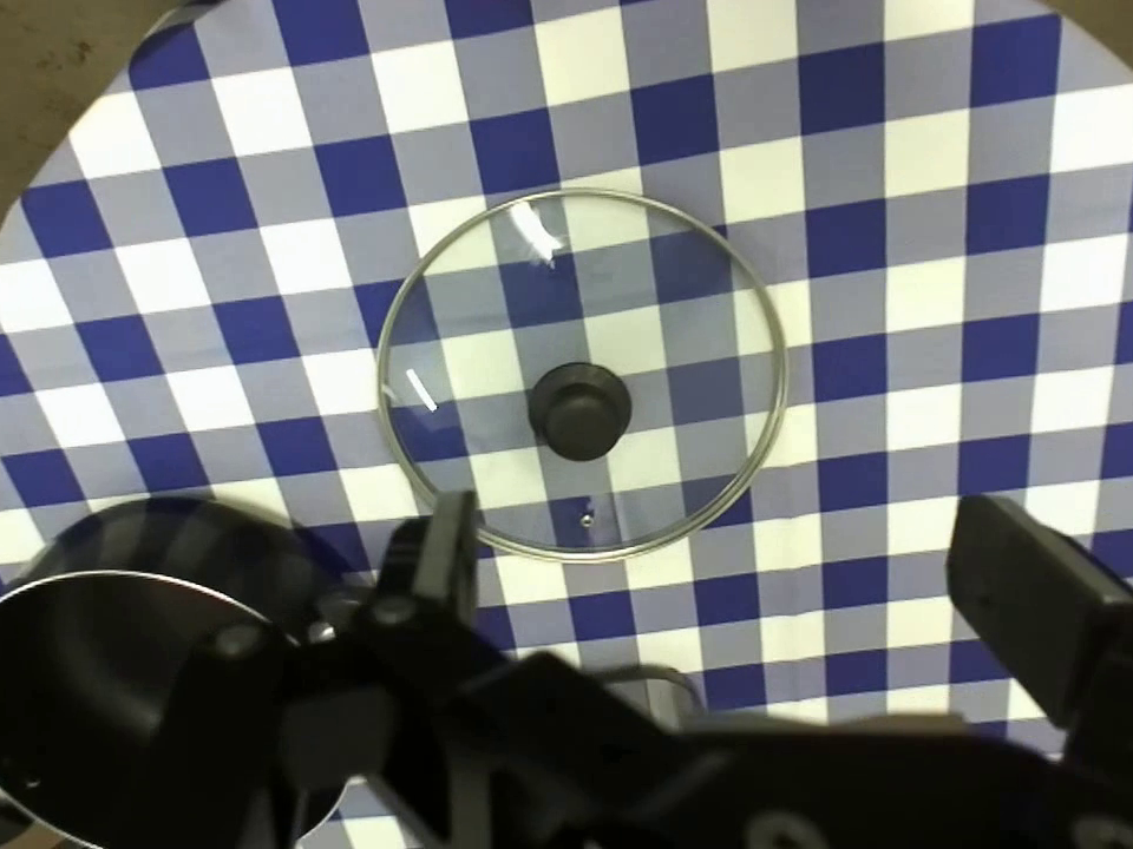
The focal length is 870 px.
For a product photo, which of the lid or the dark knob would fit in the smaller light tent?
the dark knob
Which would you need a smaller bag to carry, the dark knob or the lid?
the dark knob
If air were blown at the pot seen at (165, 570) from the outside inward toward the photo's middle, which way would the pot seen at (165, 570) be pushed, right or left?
right
